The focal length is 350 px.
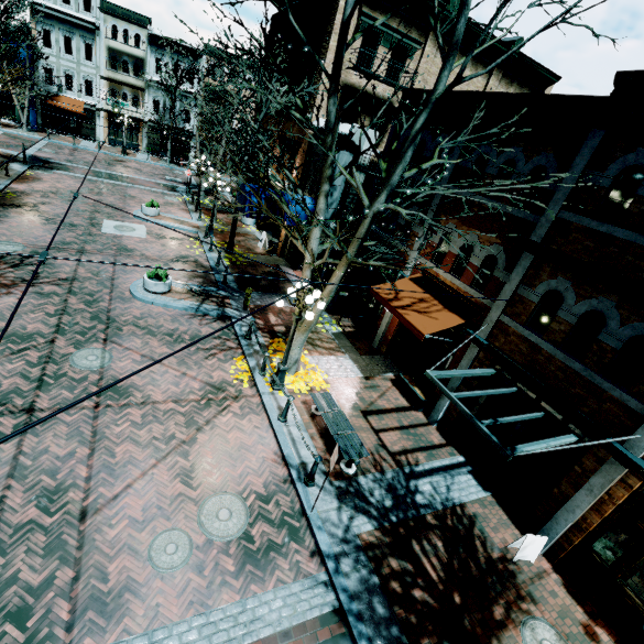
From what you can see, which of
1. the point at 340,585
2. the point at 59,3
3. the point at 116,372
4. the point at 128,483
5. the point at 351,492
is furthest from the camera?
the point at 59,3

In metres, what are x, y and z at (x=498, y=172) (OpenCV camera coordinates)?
(5.15, -4.38, 10.50)

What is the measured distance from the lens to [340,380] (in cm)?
1226

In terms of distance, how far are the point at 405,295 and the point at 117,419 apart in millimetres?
9084

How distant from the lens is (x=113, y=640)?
16.8ft

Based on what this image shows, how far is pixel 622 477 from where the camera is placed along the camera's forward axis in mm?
7267

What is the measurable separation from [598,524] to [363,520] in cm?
497

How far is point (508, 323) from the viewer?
9493 mm

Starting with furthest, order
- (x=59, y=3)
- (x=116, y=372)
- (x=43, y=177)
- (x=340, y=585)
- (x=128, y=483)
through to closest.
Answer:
(x=59, y=3) → (x=43, y=177) → (x=116, y=372) → (x=128, y=483) → (x=340, y=585)

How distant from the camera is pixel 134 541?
20.7 ft

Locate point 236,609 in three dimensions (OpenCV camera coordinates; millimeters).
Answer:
(-1454, 4845, 5895)

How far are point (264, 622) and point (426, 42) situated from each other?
23731 millimetres

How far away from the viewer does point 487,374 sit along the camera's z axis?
952cm

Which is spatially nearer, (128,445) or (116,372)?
(128,445)

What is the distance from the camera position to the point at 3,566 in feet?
17.9

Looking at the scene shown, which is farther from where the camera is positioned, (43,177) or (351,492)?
(43,177)

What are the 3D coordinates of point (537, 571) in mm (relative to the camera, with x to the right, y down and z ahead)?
(4851, 5640, 8100)

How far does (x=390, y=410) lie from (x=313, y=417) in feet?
9.31

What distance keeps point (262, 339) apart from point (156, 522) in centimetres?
715

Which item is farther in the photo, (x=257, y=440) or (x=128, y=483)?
(x=257, y=440)

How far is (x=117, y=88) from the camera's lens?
35.2m

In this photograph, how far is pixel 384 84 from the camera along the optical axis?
18413 millimetres

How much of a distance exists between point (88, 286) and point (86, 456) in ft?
26.0
